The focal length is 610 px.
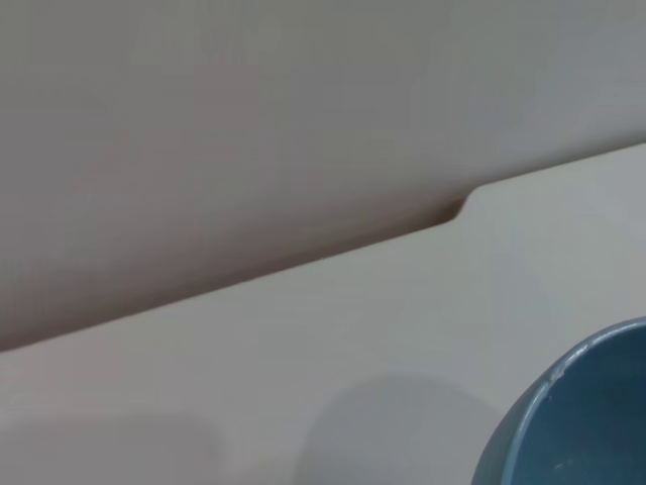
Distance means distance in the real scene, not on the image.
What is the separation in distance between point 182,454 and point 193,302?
9.1 cm

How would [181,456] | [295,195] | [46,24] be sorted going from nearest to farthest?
[46,24] < [181,456] < [295,195]

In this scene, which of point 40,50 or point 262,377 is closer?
point 40,50

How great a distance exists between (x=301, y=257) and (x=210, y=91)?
18.8 centimetres

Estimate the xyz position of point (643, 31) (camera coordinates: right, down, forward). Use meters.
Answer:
(0.244, -0.159, 0.463)

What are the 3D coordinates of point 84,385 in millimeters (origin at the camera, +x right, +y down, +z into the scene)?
(-115, 69, 307)

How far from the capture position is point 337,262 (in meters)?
0.408

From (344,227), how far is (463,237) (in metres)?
0.088

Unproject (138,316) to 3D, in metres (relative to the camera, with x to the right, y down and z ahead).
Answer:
(-0.098, 0.040, 0.341)

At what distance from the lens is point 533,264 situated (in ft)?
1.487

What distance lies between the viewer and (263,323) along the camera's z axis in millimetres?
358

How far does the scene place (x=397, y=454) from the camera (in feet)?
1.053

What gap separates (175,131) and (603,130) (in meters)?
0.420

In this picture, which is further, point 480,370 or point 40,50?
point 480,370

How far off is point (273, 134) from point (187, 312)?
0.366ft

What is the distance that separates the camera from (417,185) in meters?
0.463

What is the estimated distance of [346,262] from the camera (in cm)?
41.0

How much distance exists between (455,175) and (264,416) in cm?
25.9

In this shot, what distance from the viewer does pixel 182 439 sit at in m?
0.299

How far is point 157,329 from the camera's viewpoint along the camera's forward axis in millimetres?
338

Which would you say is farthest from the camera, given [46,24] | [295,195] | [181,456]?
[295,195]

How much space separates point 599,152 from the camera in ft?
1.944
